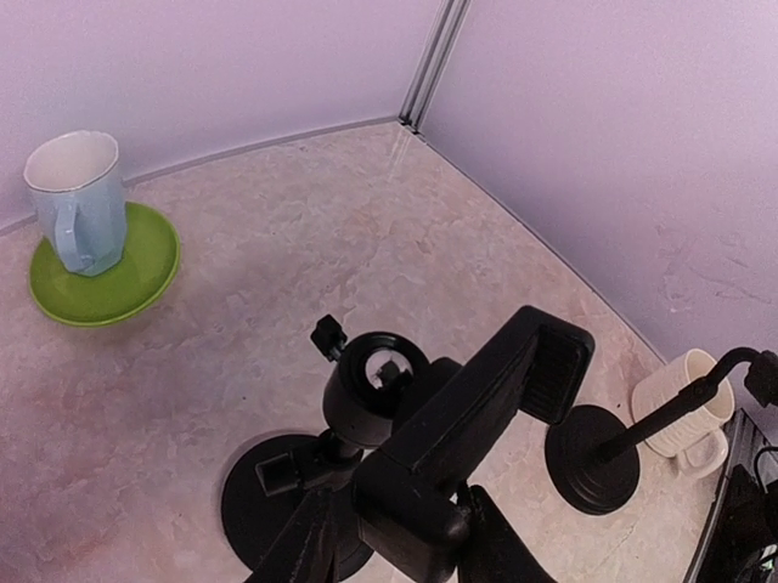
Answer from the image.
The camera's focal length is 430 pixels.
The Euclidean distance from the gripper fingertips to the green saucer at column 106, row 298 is 0.33m.
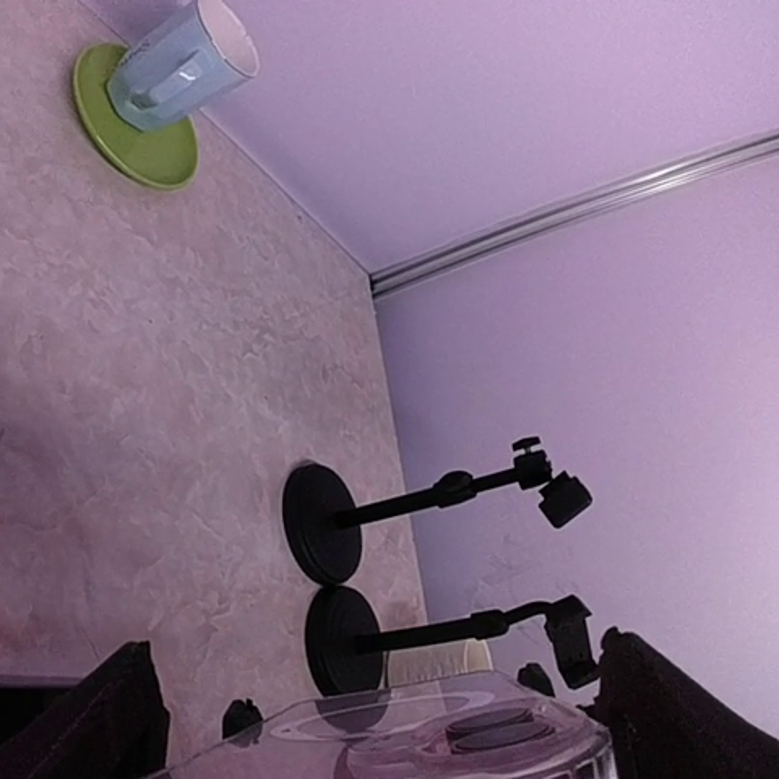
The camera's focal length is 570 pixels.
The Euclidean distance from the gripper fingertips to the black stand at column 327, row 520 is 0.42m.
